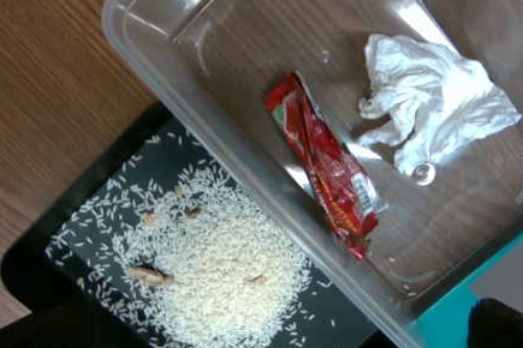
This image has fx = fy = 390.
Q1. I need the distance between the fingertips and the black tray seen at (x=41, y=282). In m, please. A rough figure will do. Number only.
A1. 0.28

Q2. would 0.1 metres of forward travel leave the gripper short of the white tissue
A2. yes

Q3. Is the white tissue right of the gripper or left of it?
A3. right

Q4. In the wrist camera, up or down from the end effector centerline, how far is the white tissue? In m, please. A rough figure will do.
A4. up: 0.01

